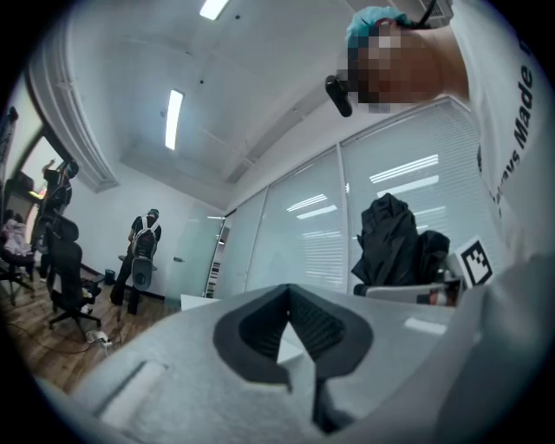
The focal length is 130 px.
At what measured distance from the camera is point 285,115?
6.471 ft

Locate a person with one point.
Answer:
[143,247]

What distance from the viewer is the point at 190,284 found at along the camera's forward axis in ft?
8.266

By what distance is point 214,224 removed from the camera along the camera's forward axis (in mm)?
3292

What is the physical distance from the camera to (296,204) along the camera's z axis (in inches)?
57.52

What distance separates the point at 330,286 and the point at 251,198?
210.7 centimetres

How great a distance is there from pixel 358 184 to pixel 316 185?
45.5 centimetres

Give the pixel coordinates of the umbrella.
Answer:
[395,244]

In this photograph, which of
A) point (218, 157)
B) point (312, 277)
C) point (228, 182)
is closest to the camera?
point (312, 277)

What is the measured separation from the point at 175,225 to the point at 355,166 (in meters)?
3.619

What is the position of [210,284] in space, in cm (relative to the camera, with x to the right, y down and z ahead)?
(-166.0, 151.0, 277.8)

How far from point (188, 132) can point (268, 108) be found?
181.7 cm

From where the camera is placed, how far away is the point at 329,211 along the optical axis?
1102mm

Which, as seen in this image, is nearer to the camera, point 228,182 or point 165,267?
point 165,267

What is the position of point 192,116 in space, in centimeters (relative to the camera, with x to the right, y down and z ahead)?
(-169.6, -205.5, 186.0)

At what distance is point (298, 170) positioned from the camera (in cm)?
164.0

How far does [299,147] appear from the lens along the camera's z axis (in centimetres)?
177.3

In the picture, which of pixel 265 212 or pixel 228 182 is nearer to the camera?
pixel 265 212

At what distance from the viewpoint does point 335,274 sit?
0.877 meters
